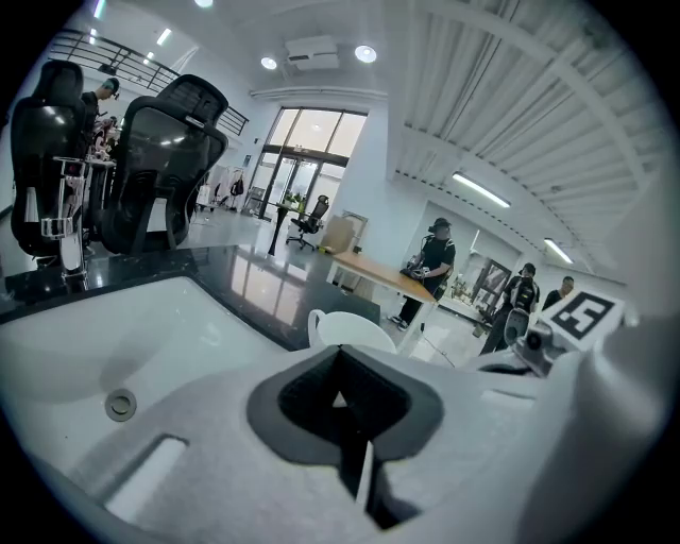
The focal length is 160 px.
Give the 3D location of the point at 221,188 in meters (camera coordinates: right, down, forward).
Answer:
(-3.834, -2.634, 4.175)

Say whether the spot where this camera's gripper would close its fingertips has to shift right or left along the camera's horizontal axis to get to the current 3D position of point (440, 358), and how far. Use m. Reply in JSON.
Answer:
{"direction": "right", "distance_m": 1.424}

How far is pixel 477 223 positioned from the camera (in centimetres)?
353.7

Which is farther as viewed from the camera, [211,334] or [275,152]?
[275,152]

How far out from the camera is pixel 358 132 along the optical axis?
3932 millimetres

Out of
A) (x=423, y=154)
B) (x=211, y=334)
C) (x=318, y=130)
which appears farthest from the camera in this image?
(x=318, y=130)

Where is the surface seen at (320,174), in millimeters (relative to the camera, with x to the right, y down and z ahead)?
(-589, -2887, 4433)

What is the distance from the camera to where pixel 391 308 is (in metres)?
2.71

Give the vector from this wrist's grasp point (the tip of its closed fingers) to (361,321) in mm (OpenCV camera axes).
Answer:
(17, 5, 63)

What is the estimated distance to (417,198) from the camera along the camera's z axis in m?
3.80

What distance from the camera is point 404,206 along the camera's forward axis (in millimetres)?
3913

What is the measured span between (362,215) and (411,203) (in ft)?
4.43

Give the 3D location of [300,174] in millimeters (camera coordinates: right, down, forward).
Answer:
(-1246, -2991, 4538)

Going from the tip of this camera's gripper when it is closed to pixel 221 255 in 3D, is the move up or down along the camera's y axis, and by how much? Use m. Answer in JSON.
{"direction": "up", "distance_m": 0.091}

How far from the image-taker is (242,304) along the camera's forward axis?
0.800 feet

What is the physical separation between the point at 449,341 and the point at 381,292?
1.63m

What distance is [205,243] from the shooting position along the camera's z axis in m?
2.00

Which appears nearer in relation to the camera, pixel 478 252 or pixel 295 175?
pixel 478 252

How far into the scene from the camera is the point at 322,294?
40.4 centimetres

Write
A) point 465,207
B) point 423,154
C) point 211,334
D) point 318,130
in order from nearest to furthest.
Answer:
point 211,334 → point 423,154 → point 465,207 → point 318,130

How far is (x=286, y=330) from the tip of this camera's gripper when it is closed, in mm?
156

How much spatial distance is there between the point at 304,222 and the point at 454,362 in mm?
3652

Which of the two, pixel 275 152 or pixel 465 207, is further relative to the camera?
pixel 275 152

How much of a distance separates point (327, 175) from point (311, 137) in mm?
1488

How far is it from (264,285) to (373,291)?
2971 millimetres

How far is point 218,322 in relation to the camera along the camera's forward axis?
0.20 metres

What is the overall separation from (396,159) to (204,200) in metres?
5.04
